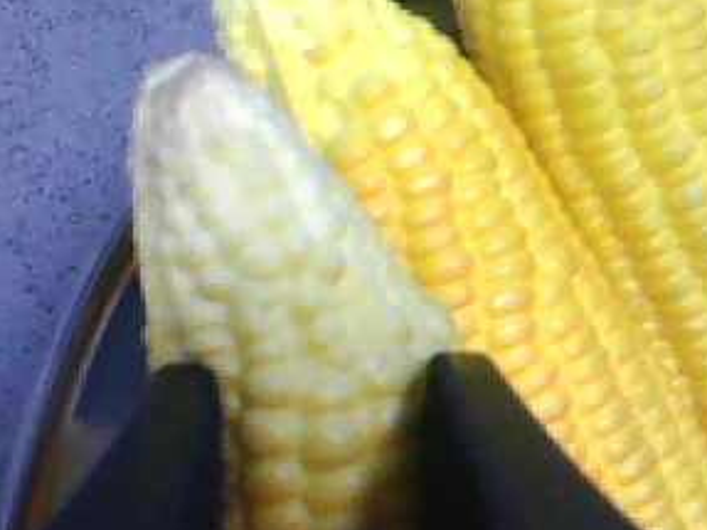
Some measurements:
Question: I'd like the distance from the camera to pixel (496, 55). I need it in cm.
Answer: Roughly 18 cm from the viewpoint.

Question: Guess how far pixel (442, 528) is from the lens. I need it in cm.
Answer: It's 11 cm away.

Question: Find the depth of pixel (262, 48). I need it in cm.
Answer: Estimated at 16 cm.

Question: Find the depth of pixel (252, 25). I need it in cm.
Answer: Estimated at 16 cm.

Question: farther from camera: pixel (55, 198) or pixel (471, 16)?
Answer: Pixel (55, 198) is further away.

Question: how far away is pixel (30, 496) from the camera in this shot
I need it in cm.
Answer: It's roughly 16 cm from the lens.

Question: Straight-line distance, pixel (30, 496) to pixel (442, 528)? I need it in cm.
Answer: Best guess: 7 cm.

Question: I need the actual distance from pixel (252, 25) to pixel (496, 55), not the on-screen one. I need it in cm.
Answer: That's roughly 4 cm.

